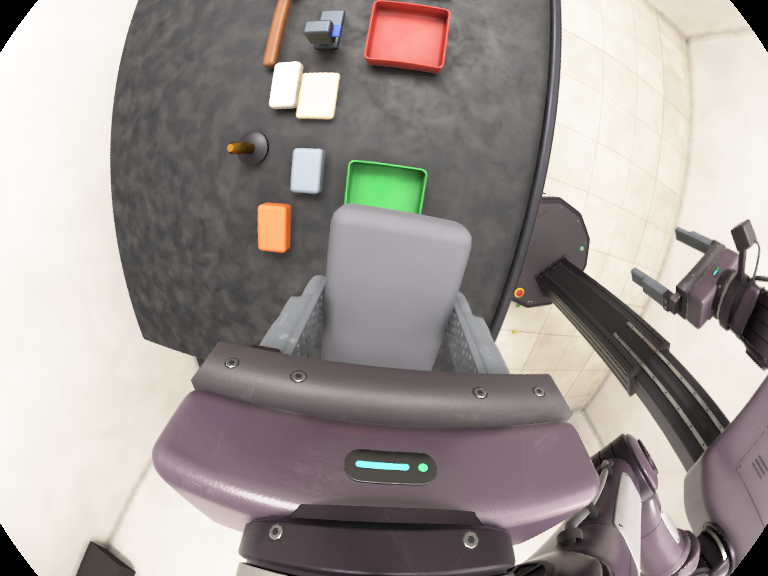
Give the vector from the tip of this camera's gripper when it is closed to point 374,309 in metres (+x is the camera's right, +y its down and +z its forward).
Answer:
(-0.007, 0.005, -0.026)

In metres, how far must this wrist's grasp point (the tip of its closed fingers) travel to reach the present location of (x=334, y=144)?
0.38

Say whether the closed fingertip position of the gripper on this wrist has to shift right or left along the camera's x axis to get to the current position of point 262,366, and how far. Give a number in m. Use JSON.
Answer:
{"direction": "left", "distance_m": 0.036}

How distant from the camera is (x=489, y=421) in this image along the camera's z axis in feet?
0.20

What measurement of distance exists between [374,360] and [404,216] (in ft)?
0.27

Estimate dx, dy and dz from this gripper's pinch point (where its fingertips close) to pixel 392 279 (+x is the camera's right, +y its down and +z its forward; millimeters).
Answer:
(2, -10, -33)

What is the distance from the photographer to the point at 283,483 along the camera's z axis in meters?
0.04

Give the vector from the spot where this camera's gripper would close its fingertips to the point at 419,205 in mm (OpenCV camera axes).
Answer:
(59, -148, 285)

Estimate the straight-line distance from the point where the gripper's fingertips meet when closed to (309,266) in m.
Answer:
0.40

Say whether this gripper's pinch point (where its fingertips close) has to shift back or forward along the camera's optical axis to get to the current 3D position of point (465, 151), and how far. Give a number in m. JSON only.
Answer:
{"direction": "forward", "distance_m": 0.257}

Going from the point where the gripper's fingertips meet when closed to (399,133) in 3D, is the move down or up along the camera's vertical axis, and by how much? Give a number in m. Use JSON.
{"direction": "up", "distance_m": 0.271}

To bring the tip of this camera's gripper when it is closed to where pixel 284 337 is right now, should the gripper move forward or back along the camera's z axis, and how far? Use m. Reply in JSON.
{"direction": "back", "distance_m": 0.063}

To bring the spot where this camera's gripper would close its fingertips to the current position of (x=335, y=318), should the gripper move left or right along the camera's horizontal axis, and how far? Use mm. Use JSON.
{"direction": "left", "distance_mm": 27}

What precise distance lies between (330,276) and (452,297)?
6.2 centimetres

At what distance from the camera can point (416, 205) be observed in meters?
0.47

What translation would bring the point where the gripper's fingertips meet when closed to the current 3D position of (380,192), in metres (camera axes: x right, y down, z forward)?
(-0.008, -0.174, 0.295)

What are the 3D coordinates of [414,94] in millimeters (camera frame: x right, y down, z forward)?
(52, -331, 381)

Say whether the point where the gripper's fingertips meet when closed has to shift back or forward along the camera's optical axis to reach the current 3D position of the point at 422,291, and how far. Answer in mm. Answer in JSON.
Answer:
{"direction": "back", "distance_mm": 31}

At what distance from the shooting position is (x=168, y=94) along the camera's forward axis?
0.36 meters
